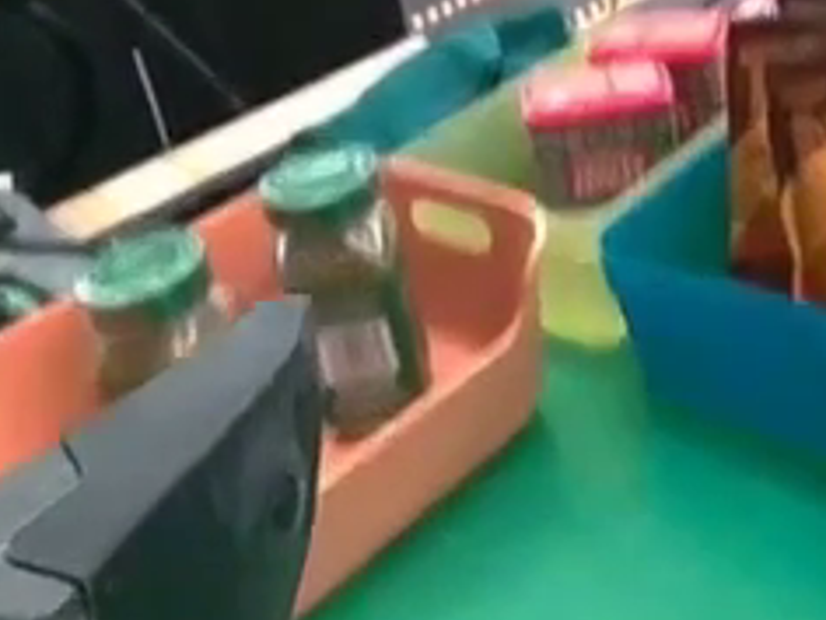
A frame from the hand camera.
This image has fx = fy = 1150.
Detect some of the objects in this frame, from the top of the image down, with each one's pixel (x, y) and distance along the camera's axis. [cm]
red-lidded container: [687, 43]; 53.4 cm
red-lidded container: [596, 131]; 50.2 cm
light green plastic bin: [488, 138]; 56.6 cm
glass jar with green lid: [337, 236]; 40.8 cm
glass jar with green lid: [152, 299]; 36.4 cm

